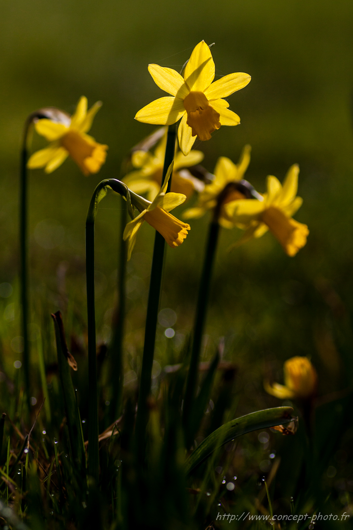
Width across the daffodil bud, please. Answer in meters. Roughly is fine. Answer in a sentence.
The physical width of the daffodil bud comes out to 0.03 m.
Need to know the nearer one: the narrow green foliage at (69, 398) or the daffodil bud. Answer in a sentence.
Of the narrow green foliage at (69, 398) and the daffodil bud, the camera is closer to the narrow green foliage.
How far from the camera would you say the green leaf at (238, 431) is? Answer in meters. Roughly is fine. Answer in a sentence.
Measured from the camera, the green leaf at (238, 431) is 0.30 m away.
